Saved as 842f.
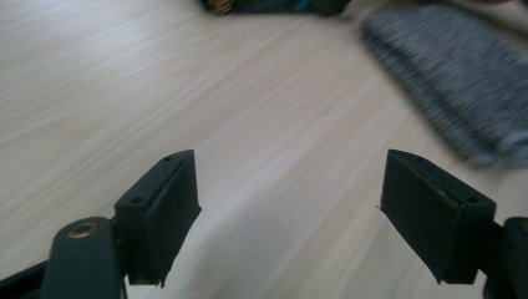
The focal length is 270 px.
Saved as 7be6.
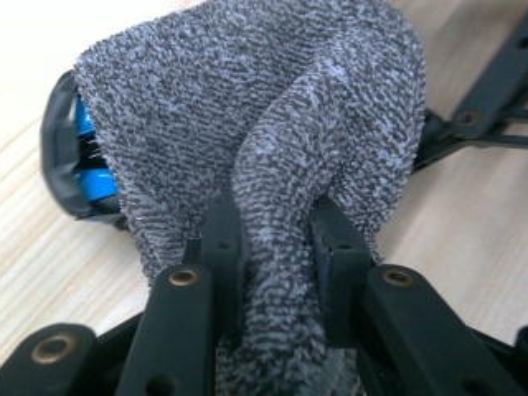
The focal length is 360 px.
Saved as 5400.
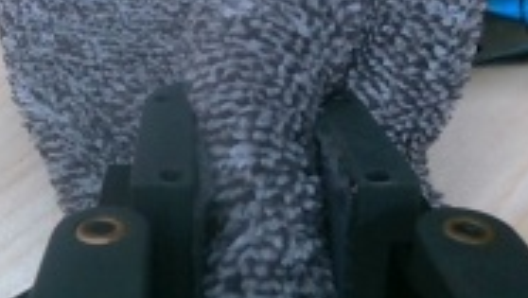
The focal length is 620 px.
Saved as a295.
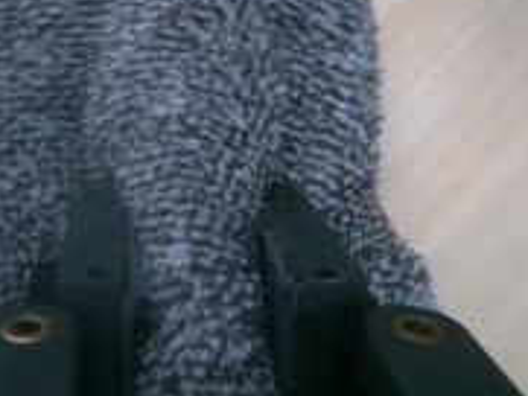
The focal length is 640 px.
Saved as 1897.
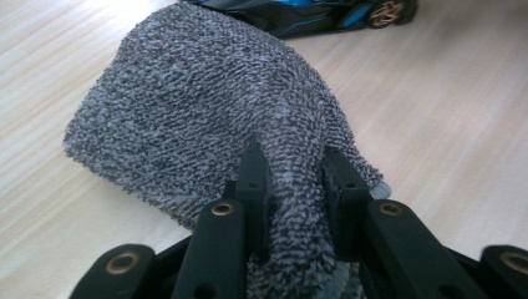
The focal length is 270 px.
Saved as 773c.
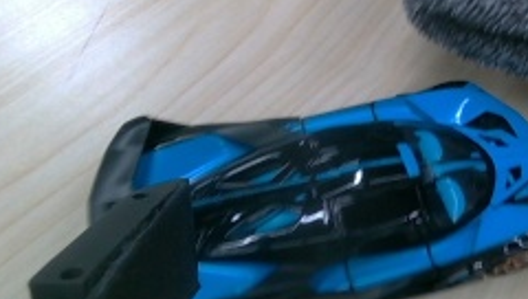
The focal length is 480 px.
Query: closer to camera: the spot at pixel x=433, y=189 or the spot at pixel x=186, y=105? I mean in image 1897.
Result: the spot at pixel x=186, y=105
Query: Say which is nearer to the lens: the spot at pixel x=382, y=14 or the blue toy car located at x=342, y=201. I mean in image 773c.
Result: the blue toy car located at x=342, y=201
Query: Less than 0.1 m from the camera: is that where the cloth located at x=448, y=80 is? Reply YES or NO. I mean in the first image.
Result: NO
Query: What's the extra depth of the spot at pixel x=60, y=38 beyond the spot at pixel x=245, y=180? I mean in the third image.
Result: 0.037 m
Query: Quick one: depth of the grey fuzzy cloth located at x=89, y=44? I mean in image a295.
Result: 0.091 m
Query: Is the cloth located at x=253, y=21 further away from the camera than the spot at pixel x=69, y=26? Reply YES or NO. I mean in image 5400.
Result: NO
